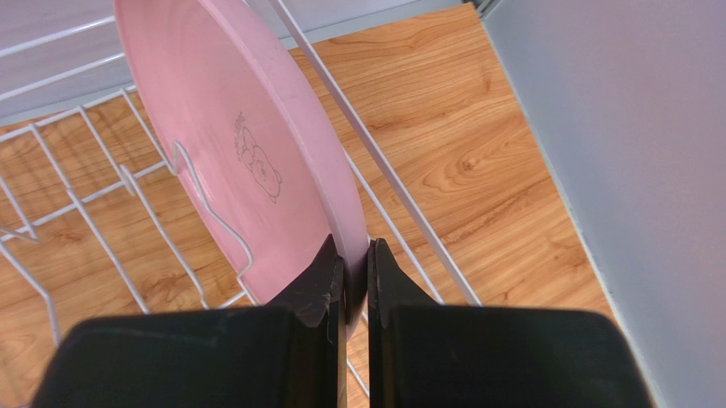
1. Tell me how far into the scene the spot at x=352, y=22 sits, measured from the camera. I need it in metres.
About 0.334 m from the camera.
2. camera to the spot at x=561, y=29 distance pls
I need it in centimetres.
The depth is 33.6 cm.
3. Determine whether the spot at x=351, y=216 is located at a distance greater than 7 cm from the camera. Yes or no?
yes
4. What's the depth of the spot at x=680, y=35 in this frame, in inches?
Maybe 10.3 in.
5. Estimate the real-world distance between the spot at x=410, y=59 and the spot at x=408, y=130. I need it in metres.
0.070 m or so.
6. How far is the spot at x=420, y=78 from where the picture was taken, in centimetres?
Its depth is about 34.1 cm.
